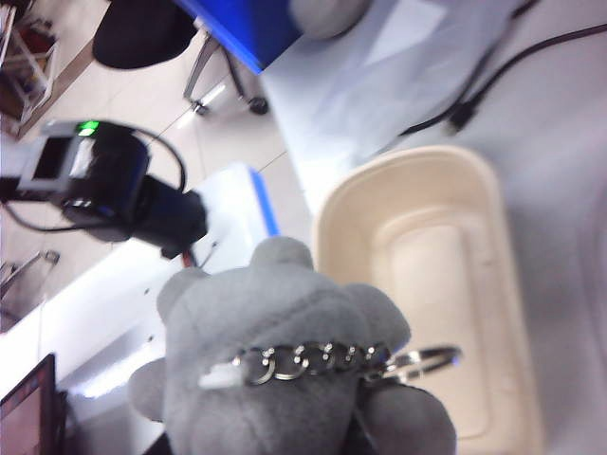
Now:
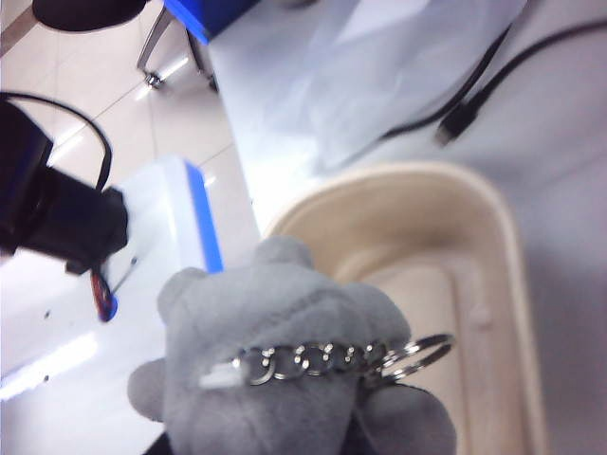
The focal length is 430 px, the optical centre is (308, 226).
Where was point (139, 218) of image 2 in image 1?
[215, 212]
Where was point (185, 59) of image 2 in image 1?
[226, 87]
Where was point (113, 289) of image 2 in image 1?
[199, 267]
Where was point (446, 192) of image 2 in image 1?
[449, 166]
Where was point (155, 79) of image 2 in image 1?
[200, 106]
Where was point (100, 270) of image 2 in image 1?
[188, 254]
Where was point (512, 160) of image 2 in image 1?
[502, 142]
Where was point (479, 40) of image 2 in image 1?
[473, 55]
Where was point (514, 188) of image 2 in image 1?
[504, 162]
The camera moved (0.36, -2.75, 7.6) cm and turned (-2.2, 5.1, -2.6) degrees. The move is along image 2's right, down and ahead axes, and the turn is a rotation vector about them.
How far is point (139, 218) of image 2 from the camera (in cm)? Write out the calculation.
Match in image 1: (215, 212)
Lens distortion: small
With the camera's turn undone = (215, 212) rotated by (2.2, -5.1, 2.6) degrees = (175, 190)
Shift in x = 175 - 139 = 36 px
Pixels from centre = 175 - 308 = -133 px
Depth = (focal length * move right - pixels from centre * move ahead) / shift = (430 * 0.36 - (-133) * 7.6) / 36 = (154.8 - (-1010.8)) / 36 = 1165.6 / 36 = 32.4 cm
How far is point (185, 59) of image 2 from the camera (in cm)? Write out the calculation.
Match in image 1: (226, 87)
Lens distortion: small
With the camera's turn undone = (226, 87) rotated by (2.2, -5.1, 2.6) degrees = (191, 61)
Shift in x = 191 - 185 = 6 px, too small to triangulate
Depth by eye ≈ 174.2 cm
